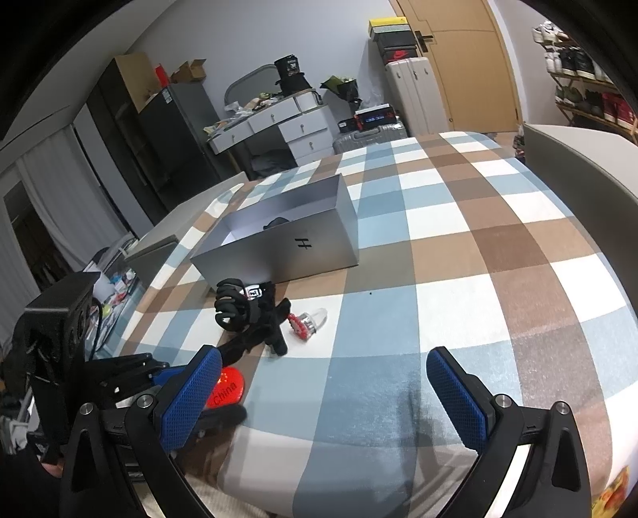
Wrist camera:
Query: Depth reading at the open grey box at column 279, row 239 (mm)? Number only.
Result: 225
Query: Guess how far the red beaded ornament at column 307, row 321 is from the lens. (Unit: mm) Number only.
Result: 188
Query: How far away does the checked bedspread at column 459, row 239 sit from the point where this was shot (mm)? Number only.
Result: 209
